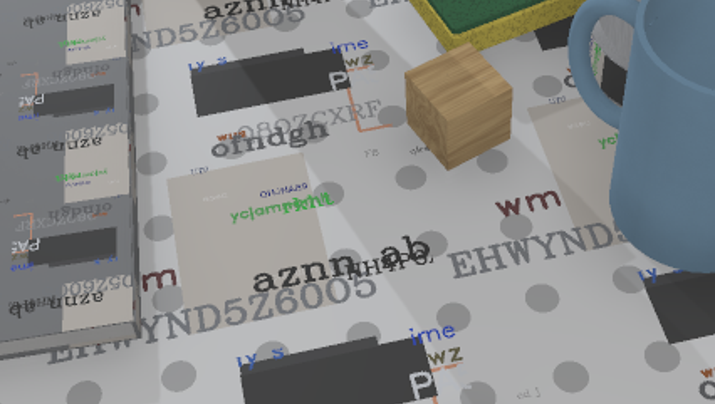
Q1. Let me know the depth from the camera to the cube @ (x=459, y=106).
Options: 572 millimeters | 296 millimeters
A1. 572 millimeters

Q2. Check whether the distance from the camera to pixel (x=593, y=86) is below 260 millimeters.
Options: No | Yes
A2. No

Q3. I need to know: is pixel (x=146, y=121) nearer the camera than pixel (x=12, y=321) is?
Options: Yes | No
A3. No

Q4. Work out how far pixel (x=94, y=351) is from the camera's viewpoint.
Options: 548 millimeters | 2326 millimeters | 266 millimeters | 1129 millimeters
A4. 548 millimeters

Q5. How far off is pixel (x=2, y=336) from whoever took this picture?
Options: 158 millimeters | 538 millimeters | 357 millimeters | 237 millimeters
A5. 538 millimeters

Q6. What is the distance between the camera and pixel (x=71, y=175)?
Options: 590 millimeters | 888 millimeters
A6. 590 millimeters

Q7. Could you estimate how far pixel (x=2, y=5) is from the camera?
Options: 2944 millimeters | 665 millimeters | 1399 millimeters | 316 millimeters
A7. 665 millimeters

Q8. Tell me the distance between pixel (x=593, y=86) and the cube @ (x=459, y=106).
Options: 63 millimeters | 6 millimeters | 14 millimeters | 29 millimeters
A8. 63 millimeters

